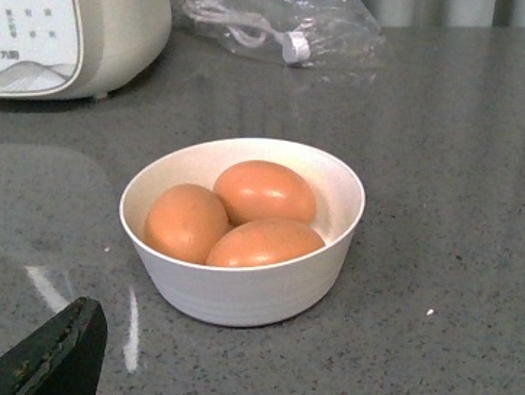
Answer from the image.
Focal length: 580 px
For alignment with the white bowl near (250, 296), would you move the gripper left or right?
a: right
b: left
b
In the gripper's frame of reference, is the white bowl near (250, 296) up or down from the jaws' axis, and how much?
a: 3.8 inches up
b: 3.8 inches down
b
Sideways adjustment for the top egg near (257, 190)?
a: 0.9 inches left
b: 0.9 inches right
a
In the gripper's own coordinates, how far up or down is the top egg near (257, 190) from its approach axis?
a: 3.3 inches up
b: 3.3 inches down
b
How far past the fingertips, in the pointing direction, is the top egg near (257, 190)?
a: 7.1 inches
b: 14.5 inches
a
